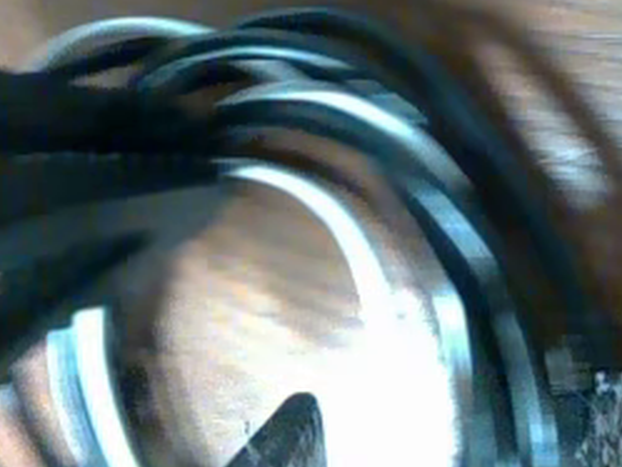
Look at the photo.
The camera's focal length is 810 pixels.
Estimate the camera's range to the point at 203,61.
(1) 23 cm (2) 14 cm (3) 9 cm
(2)
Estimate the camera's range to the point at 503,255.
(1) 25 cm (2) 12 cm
(2)
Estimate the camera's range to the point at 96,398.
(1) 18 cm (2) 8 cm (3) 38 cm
(1)
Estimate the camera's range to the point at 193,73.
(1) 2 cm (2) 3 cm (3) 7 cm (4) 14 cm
(4)
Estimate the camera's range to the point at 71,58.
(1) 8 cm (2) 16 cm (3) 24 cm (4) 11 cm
(2)
